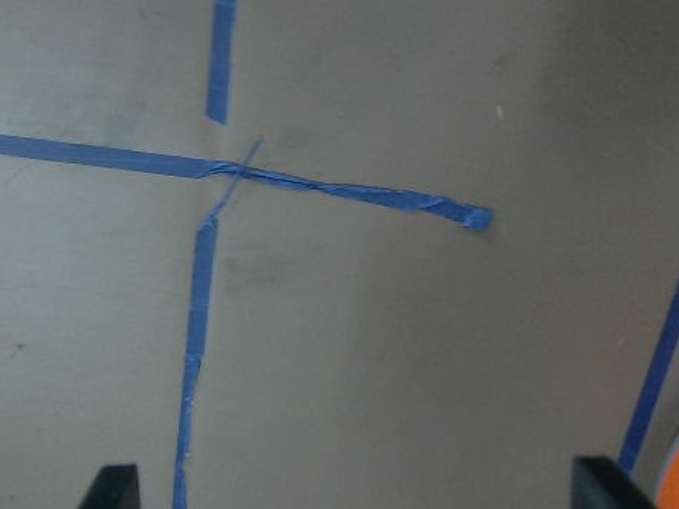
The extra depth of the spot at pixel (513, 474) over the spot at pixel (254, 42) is 8.7 centimeters.
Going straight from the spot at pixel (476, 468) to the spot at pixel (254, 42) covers 25.4 centimeters.
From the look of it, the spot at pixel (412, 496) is 40.3 centimeters from the camera.
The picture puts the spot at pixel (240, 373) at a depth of 37.4 centimeters.
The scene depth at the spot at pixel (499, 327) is 36.6 centimeters.
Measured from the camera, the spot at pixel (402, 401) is 38.1 centimeters away.
